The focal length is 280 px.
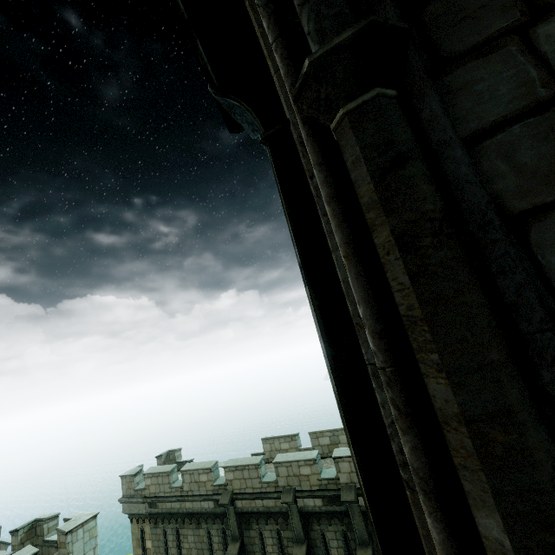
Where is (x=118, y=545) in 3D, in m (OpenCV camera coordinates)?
(-35.34, 59.60, 61.62)

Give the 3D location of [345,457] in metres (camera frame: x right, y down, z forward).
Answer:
(2.92, 7.72, 11.90)

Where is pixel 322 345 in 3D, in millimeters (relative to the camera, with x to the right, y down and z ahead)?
(170, 260, 1059)

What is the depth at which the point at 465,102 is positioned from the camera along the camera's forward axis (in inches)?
38.0

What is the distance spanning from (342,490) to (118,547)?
8047 cm

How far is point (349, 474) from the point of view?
11.8 metres

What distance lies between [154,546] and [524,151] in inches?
908

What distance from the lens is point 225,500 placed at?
13.7m

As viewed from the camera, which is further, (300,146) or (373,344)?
(300,146)

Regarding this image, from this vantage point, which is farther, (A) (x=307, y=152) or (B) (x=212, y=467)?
(B) (x=212, y=467)

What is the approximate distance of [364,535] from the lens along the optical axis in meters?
11.2

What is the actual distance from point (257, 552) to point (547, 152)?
18431mm

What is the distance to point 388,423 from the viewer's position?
91 centimetres

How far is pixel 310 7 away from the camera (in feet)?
3.09

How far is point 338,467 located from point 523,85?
1433 centimetres

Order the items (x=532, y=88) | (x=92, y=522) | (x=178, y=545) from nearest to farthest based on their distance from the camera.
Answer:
(x=532, y=88)
(x=92, y=522)
(x=178, y=545)

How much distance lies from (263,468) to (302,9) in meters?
16.6

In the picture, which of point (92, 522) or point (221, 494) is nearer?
point (92, 522)

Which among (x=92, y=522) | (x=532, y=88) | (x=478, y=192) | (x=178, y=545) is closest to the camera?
(x=478, y=192)

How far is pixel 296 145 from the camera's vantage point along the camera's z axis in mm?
1223

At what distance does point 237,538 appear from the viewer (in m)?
13.5

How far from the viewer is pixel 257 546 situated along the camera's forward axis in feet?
43.5

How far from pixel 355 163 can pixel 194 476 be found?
61.2ft
